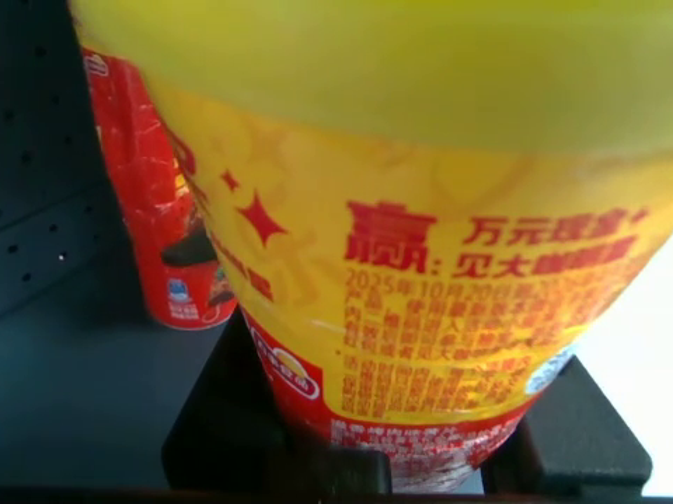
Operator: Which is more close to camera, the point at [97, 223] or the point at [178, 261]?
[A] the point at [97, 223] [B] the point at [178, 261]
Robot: [B] the point at [178, 261]
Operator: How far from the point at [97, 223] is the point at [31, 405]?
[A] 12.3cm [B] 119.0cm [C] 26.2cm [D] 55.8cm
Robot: [A] 12.3cm
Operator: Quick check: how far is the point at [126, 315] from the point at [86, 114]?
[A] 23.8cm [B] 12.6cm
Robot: [B] 12.6cm
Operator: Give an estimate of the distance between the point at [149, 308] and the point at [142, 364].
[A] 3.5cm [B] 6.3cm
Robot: [A] 3.5cm
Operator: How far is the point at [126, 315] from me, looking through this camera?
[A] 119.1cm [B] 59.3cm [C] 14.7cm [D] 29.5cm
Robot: [D] 29.5cm
